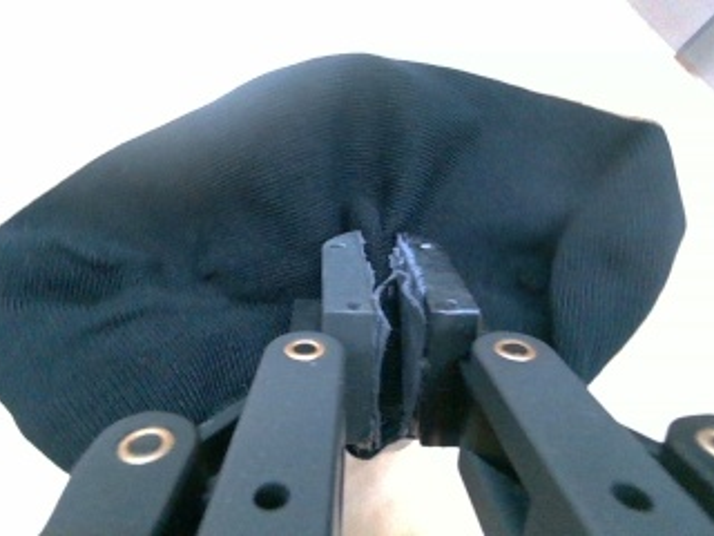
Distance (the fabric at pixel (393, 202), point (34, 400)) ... 79 mm
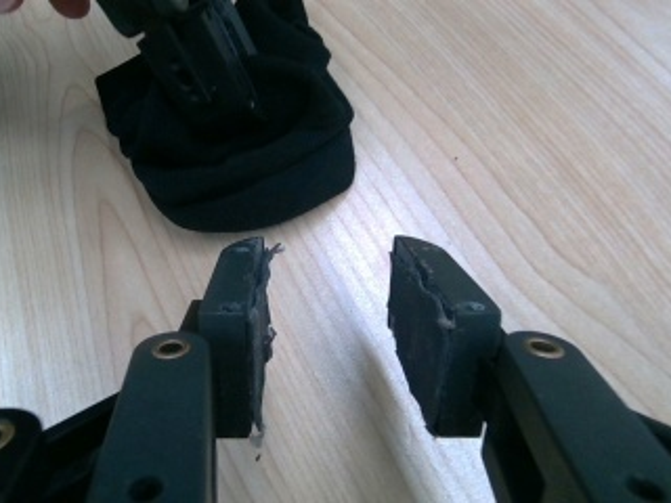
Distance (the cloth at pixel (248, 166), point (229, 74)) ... 28 mm
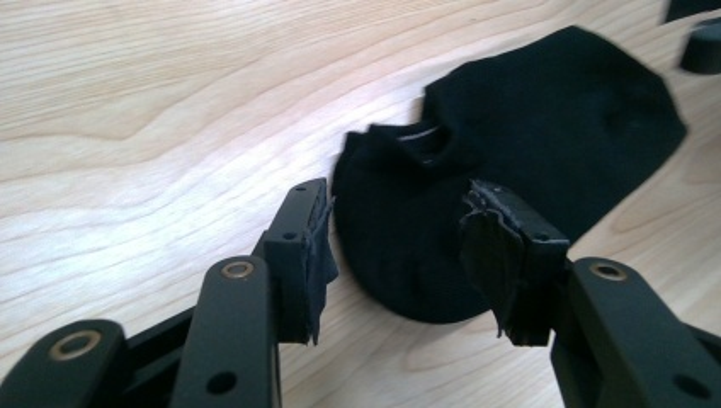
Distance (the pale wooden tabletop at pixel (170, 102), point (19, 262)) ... 69 mm
